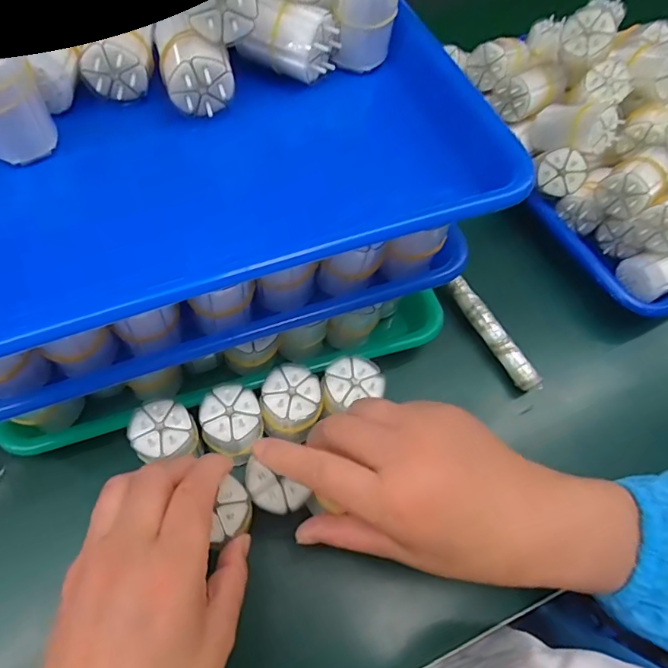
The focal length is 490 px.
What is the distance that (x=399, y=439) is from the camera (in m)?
0.251

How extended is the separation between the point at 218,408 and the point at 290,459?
0.250ft

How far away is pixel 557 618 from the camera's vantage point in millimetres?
338

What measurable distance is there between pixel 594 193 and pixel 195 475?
39.5 centimetres

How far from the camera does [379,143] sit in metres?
0.332

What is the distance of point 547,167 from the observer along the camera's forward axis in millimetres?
443

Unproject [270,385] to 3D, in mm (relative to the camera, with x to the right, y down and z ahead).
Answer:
(-43, 34, 312)

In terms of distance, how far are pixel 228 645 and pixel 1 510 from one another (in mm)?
198

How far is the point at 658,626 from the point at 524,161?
0.242 m

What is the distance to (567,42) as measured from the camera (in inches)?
17.71

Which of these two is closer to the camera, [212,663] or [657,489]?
[212,663]

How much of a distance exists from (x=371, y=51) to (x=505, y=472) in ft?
0.882

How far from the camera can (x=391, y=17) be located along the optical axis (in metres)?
0.322

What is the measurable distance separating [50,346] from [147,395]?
105mm

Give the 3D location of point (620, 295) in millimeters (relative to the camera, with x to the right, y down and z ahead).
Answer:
(227, -29, 424)

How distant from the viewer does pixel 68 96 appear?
11.22 inches

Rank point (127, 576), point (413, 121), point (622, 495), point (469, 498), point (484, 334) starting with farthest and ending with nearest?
point (484, 334) → point (413, 121) → point (622, 495) → point (469, 498) → point (127, 576)

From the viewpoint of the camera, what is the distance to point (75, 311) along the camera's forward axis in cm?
27.0

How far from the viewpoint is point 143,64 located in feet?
0.945

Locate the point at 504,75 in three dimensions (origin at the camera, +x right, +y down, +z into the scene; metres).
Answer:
(0.150, -0.231, 0.476)

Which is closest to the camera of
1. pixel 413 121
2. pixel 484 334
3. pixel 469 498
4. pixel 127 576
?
pixel 127 576

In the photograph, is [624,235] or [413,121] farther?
[624,235]

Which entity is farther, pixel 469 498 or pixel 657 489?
pixel 657 489
